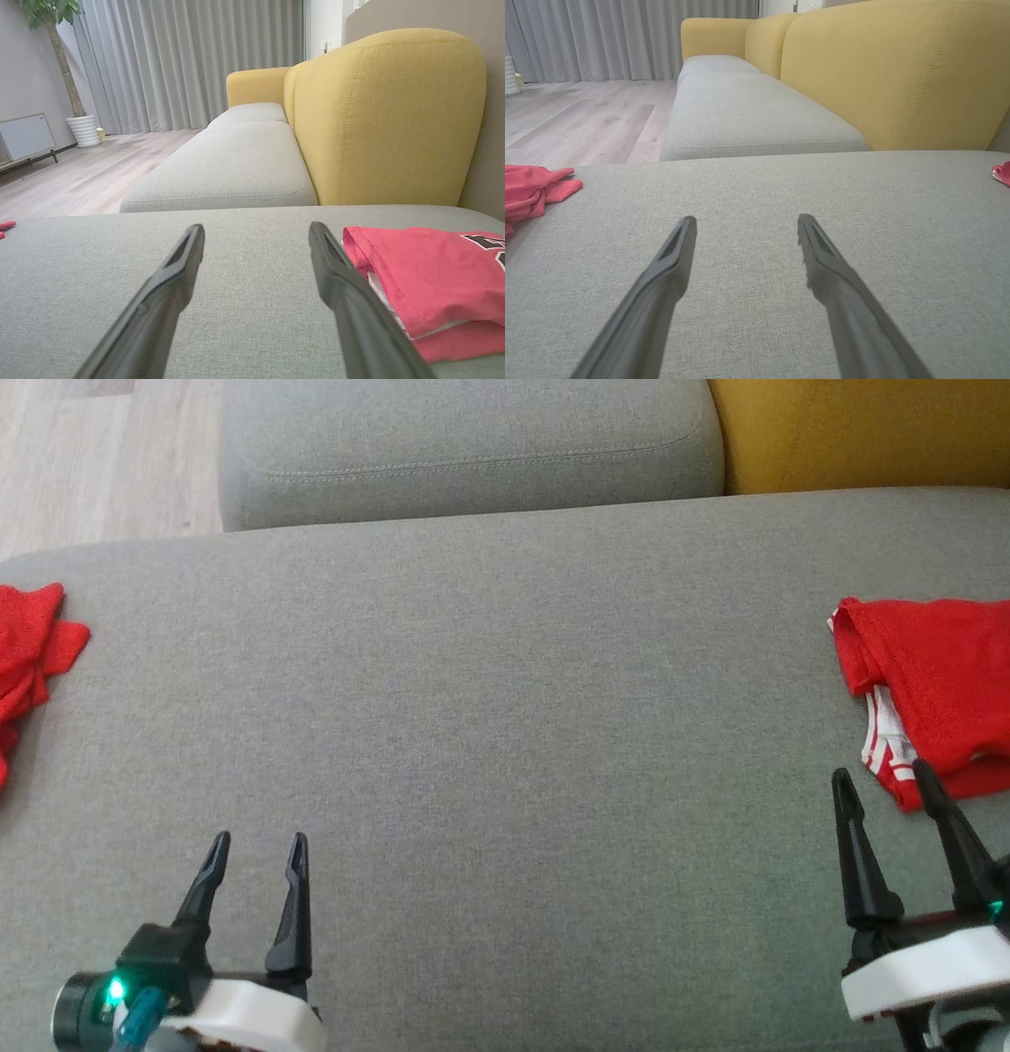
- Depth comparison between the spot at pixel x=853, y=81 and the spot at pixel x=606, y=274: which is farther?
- The spot at pixel x=853, y=81 is further away.
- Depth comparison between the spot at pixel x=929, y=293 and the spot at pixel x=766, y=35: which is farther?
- The spot at pixel x=766, y=35 is further away.
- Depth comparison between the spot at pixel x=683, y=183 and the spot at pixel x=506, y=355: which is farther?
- The spot at pixel x=683, y=183 is further away.
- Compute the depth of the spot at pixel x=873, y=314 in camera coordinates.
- Roughly 6.2 centimeters from the viewpoint.
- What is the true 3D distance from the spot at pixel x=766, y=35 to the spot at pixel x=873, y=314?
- Around 202.8 centimeters, point to point.
